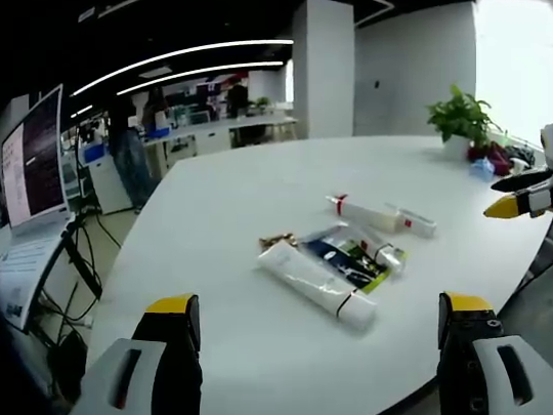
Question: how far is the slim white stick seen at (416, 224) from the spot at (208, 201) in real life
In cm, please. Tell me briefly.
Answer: 50.8 centimeters or so.

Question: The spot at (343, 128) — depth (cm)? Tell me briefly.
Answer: 282.2 centimeters.

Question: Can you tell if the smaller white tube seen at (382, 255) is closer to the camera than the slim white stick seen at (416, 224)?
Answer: Yes.

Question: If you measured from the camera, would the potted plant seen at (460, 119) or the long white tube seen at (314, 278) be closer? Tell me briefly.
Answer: I'd say the long white tube.

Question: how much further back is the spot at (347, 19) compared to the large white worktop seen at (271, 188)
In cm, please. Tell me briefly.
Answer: My estimate is 136.9 centimeters.

